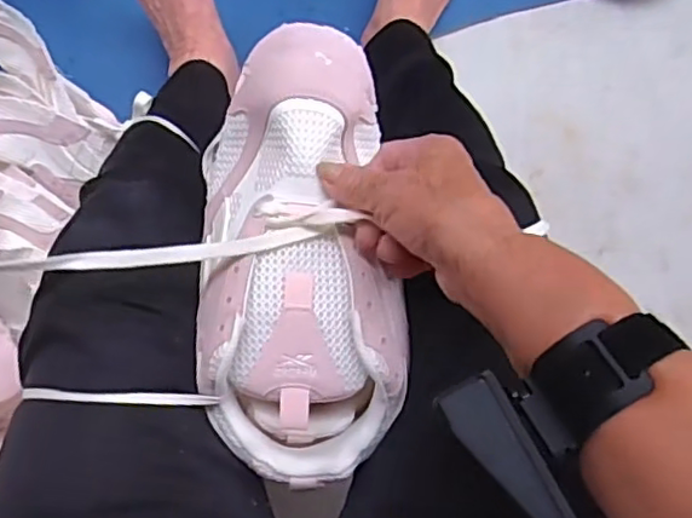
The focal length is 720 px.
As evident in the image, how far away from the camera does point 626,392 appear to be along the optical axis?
0.903 feet

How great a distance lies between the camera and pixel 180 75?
2.289ft

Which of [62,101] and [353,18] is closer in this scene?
[62,101]

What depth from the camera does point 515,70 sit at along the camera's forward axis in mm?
809

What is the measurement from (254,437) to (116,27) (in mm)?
582

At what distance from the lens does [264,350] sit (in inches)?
15.24

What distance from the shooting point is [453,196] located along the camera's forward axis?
34.0 centimetres

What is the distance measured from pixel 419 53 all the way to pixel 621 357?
48.9cm

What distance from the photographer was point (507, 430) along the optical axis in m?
0.301

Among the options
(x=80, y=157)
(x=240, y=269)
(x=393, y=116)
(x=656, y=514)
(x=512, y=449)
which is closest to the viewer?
(x=656, y=514)

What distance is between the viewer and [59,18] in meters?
0.789

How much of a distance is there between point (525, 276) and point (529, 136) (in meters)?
0.529

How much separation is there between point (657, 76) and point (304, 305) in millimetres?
618

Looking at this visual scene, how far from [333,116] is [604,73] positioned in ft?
1.727

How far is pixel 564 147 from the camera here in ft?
2.635

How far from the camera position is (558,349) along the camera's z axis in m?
0.294

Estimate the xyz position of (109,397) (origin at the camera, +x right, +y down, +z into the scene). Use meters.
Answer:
(-0.128, 0.075, 0.391)

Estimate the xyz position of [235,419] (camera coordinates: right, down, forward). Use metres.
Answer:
(-0.063, 0.091, 0.408)

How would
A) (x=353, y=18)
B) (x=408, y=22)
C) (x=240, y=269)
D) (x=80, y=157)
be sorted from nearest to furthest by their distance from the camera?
(x=240, y=269), (x=80, y=157), (x=408, y=22), (x=353, y=18)

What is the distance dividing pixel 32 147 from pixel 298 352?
0.392 m

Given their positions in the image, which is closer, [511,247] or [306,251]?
[511,247]

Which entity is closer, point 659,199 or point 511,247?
point 511,247

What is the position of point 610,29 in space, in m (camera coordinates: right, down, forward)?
(0.302, -0.262, 0.822)
